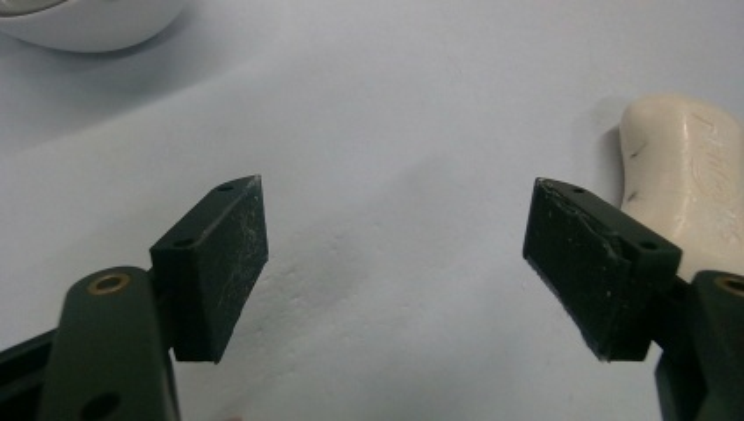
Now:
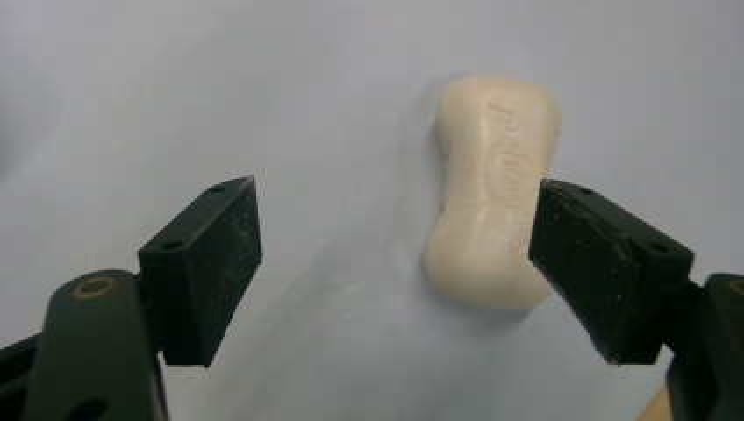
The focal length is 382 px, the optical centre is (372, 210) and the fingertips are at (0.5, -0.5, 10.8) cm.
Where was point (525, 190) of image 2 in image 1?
[729, 189]
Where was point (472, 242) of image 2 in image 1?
[683, 224]
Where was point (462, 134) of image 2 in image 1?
[662, 134]
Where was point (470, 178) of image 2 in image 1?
[674, 170]
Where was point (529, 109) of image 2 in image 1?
[727, 125]
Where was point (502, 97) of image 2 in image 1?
[701, 110]
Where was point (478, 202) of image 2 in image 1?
[687, 191]
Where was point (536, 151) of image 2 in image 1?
[734, 160]
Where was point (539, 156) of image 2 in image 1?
[738, 165]
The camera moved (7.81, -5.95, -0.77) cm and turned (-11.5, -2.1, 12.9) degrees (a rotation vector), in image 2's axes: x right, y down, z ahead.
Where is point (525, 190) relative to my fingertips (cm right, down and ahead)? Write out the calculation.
In image 1: (729, 189)
Lens distortion: small
Corrected for the turn = (729, 189) rotated by (11.5, 2.1, -12.9) degrees = (753, 19)
Shift in x = 753 - 525 = 228 px
Pixels from centre = 753 - 372 = 381 px
Depth = (focal length · move right - pixels from centre · move ahead) / shift = (382 · 7.81 - 381 · (-0.77)) / 228 = (2983.42 - (-293.37)) / 228 = 3276.79 / 228 = 14.4 cm
Right of the camera = (x - centre x) · depth / focal length = (525 - 372) · 14.4 / 382 = 5.8 cm
Down from the camera = (y - centre y) · depth / focal length = (190 - 210) · 14.4 / 382 = -0.8 cm
From the fingertips = (right, down, depth) - fingertips = (5.8, -0.8, 14.4) - (0.5, -0.5, 10.8) = (5.3, -0.3, 3.6) cm
Between the fingers? no
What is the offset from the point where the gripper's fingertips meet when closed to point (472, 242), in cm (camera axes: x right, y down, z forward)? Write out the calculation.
In image 1: (683, 224)
Lens distortion: small
Corrected for the turn = (683, 224) rotated by (11.5, 2.1, -12.9) degrees = (704, 70)
Shift in x = 704 - 472 = 232 px
Pixels from centre = 704 - 372 = 332 px
Depth = (focal length · move right - pixels from centre · move ahead) / shift = (382 · 7.81 - 332 · (-0.77)) / 232 = (2983.42 - (-255.64)) / 232 = 3239.06 / 232 = 14.0 cm
Right of the camera = (x - centre x) · depth / focal length = (472 - 372) · 14.0 / 382 = 3.7 cm
Down from the camera = (y - centre y) · depth / focal length = (242 - 210) · 14.0 / 382 = 1.2 cm
From the fingertips = (right, down, depth) - fingertips = (3.7, 1.2, 14.0) - (0.5, -0.5, 10.8) = (3.2, 1.7, 3.2) cm
Between the fingers? no
